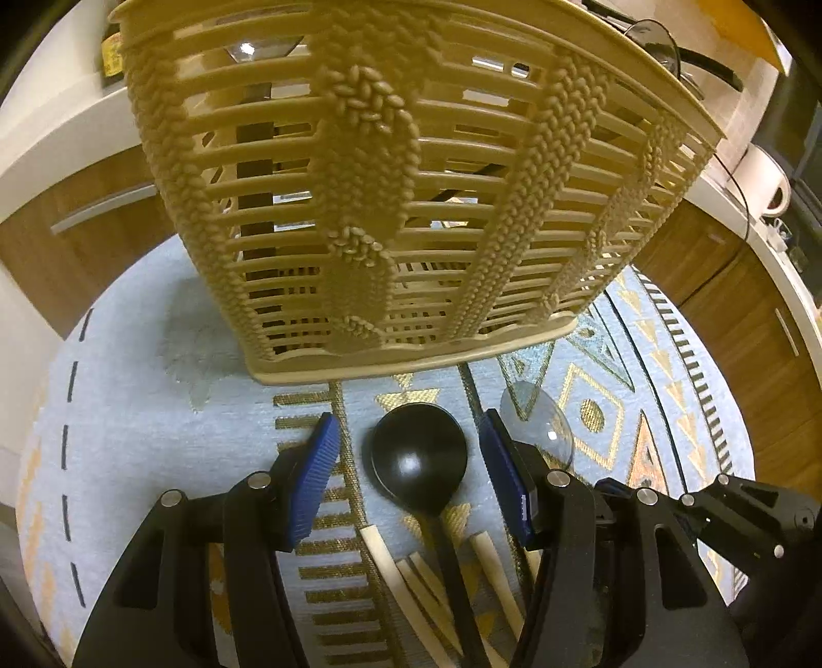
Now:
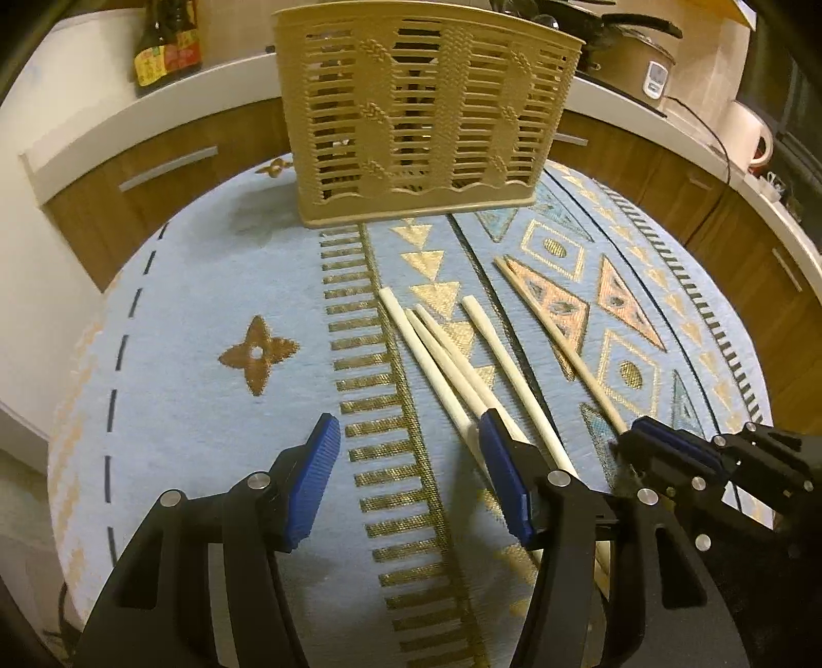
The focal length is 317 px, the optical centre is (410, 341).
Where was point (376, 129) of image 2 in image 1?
[361, 276]
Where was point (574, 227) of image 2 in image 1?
[614, 368]
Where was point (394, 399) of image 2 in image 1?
[382, 652]
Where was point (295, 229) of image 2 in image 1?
[240, 382]
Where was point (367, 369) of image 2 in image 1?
[350, 624]
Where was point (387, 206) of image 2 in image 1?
[374, 362]
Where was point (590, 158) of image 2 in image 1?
hidden
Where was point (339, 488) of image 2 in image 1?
out of view
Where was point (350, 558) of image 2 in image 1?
out of view
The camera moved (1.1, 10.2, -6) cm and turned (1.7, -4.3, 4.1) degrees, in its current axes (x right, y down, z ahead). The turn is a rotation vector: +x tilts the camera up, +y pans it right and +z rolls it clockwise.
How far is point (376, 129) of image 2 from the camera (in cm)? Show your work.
Same point in image 1: (361, 276)
Lens distortion: too large to triangulate
Depth by eye ≈ 14.7 cm
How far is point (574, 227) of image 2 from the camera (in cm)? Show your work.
Same point in image 1: (614, 368)
Lens distortion: too large to triangulate
Depth by eye ≈ 21.5 cm
